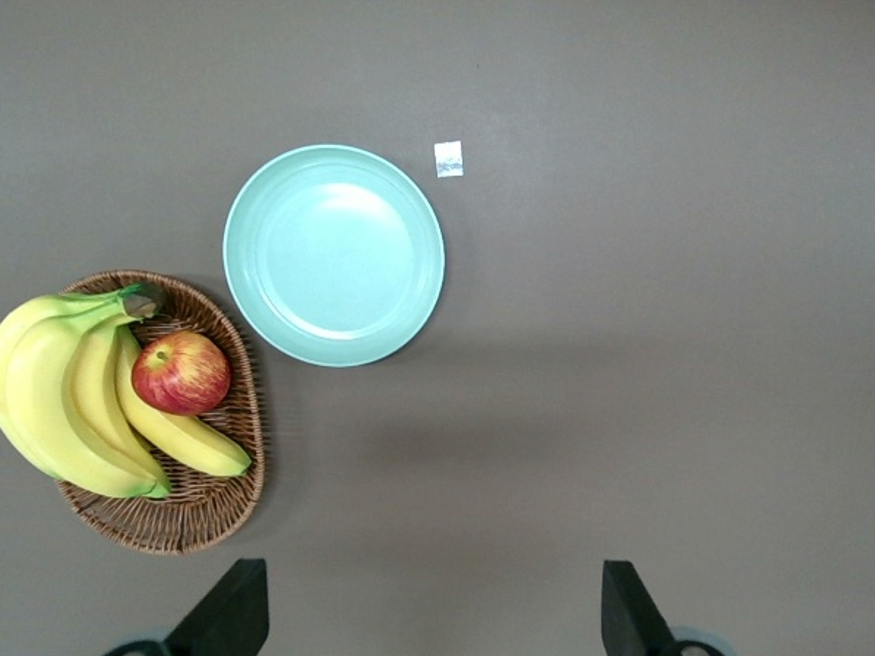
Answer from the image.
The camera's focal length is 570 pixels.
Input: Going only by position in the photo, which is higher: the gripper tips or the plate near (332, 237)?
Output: the plate near (332, 237)
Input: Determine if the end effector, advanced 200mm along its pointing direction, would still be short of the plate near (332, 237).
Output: yes
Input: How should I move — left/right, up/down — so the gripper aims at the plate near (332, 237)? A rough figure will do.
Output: left 120mm / up 141mm
